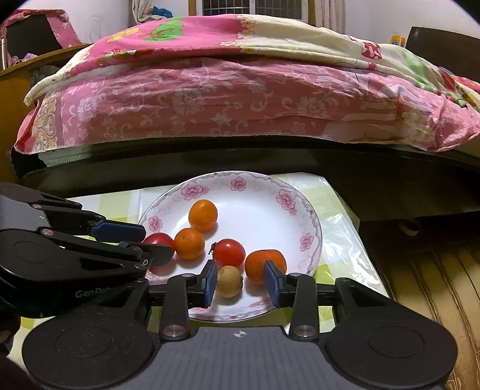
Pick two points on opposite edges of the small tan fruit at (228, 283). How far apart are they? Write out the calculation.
True size ~ 2.8 cm
Edge pixels: (227, 298), (231, 265)
Size in the image = sqrt((231 - 227)**2 + (298 - 265)**2) = 33 px
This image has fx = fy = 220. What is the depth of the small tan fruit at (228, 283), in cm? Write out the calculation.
Depth = focal length * true size / size in the image = 220 * 2.8 / 33 = 18.7 cm
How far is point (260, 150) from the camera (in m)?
0.293
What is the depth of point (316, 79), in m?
0.252
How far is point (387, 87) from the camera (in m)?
0.246
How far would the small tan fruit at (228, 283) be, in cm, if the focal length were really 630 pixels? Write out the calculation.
Depth = focal length * true size / size in the image = 630 * 2.8 / 33 = 53.5 cm
